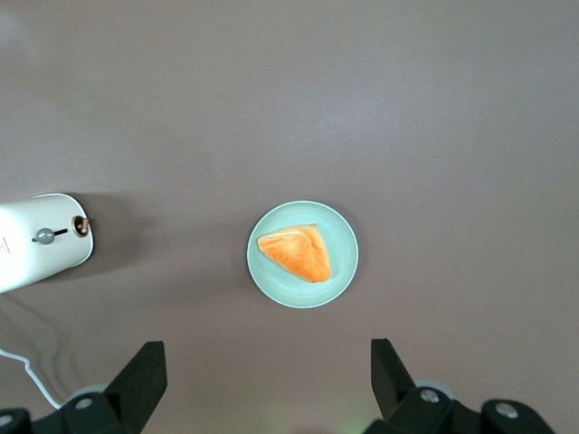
the spot at pixel (x=237, y=344) camera range - 675mm
distance from the spot at pixel (x=162, y=268) to the spot at pixel (x=498, y=411) - 641mm
the spot at pixel (x=498, y=411)-to-spot at pixel (x=162, y=268) depth gap - 566mm
